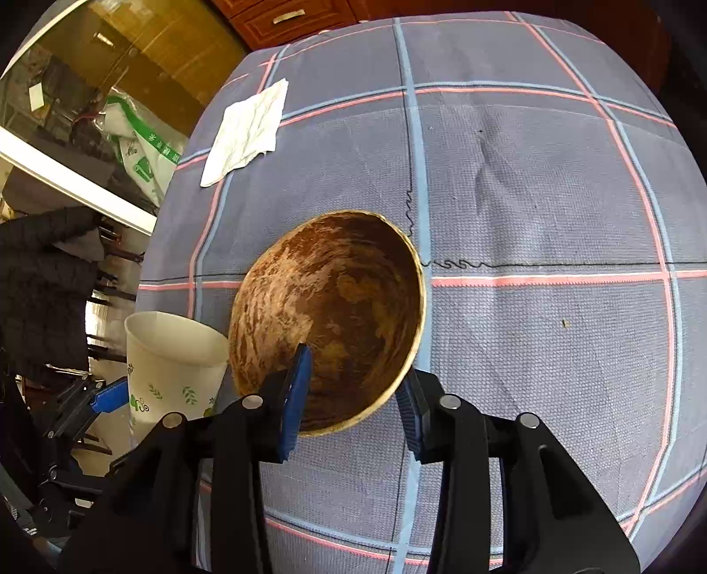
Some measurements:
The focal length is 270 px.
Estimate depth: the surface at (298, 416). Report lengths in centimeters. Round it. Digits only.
8
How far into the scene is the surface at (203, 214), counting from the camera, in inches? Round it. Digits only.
8
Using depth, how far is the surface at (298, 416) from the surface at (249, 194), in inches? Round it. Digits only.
7
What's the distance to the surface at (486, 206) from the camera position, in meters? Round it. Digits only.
0.13
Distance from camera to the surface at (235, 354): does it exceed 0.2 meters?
No
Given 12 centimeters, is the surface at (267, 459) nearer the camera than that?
Yes
